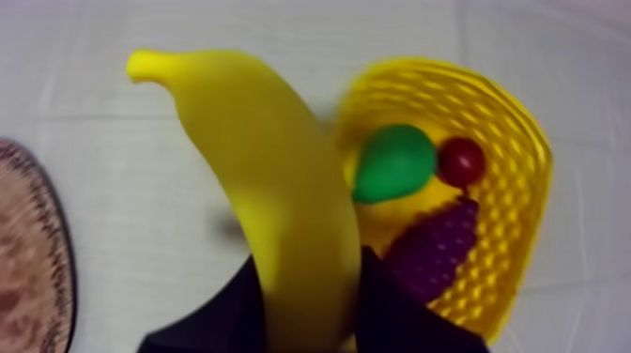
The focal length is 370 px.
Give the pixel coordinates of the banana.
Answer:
(262, 178)

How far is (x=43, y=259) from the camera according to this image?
293 mm

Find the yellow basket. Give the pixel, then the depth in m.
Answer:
(526,188), 0.271 m

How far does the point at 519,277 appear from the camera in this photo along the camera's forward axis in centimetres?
23.7

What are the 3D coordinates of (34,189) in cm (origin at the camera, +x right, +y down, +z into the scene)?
(-30.9, 1.2, 29.6)

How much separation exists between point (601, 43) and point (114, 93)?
2.016 feet

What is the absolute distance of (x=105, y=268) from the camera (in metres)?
0.305

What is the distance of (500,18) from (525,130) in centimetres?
18.9

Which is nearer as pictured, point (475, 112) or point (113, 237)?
point (475, 112)

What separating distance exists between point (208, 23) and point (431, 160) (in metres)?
0.255

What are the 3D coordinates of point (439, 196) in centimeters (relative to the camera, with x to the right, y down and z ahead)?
(10.8, 1.8, 33.6)

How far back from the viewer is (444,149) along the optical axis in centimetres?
31.4

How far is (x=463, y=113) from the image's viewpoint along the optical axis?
0.972 ft

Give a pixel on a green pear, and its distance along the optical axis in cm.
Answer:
[394, 161], 28.2 cm

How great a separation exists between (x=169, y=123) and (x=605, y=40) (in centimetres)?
56.9

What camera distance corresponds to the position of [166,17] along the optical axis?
332mm

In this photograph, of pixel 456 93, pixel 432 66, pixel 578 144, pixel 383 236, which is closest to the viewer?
pixel 432 66

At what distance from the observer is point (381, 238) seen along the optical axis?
1.074ft

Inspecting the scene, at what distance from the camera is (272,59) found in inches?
13.27

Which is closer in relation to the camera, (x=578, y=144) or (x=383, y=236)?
(x=383, y=236)
